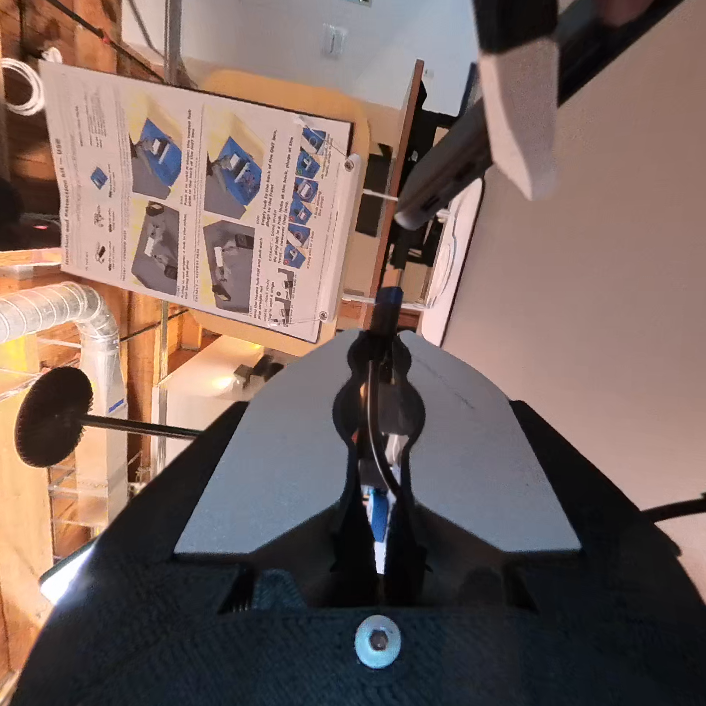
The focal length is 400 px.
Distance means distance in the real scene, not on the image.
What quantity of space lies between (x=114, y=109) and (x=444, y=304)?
506 millimetres

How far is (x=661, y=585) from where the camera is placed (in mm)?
54

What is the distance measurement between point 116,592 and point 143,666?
0.015 meters

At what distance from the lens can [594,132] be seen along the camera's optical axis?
0.242 m

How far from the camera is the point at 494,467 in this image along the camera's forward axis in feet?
0.246

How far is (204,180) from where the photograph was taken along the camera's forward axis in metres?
0.563

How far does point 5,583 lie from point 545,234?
5.180 m

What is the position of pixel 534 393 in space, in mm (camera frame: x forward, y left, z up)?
(250, -119, -27)

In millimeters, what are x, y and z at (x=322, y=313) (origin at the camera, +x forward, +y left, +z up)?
(560, 37, 54)

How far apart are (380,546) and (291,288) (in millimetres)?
366

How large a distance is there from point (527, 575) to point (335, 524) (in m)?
0.031

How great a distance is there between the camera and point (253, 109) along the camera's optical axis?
1.702 feet

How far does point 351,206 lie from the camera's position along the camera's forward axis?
0.512 meters

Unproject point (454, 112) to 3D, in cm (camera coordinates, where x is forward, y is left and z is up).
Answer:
(428.5, -111.5, 255.9)

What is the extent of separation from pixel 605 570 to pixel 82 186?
29.88 inches

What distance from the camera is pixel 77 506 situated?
4.066 meters

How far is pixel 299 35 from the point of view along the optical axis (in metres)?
4.138

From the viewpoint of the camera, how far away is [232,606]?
5.9 centimetres
